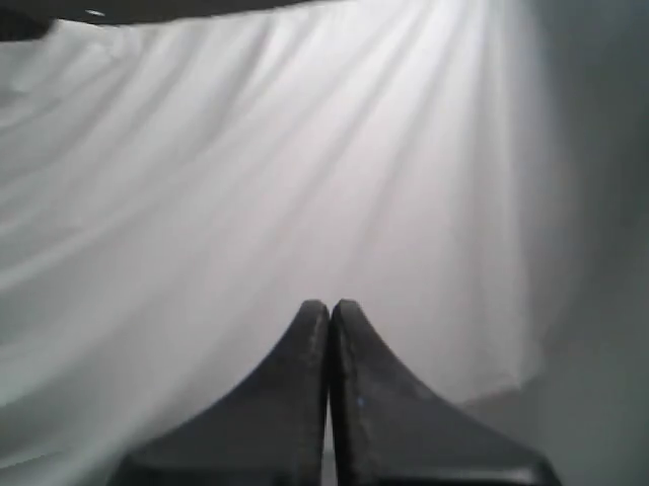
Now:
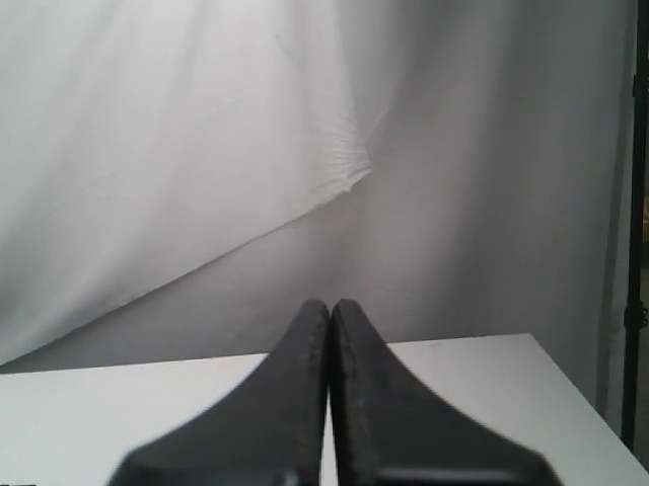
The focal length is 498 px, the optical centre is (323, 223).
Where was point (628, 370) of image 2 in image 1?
out of view
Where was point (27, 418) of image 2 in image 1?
out of view
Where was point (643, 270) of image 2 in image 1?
out of view
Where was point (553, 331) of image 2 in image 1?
out of view
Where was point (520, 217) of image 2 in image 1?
out of view
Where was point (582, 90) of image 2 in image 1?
out of view
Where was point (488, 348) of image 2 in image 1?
out of view
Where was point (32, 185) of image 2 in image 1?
[218, 346]
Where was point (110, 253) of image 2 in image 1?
hidden
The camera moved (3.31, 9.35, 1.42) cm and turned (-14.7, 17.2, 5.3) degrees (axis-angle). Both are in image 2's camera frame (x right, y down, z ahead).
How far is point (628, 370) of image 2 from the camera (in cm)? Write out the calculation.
Same point in image 1: out of view, so can't triangulate
Depth by eye ≈ 98.5 cm
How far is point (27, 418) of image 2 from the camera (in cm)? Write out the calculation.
Same point in image 1: out of view, so can't triangulate
Depth by eye ≈ 63.4 cm
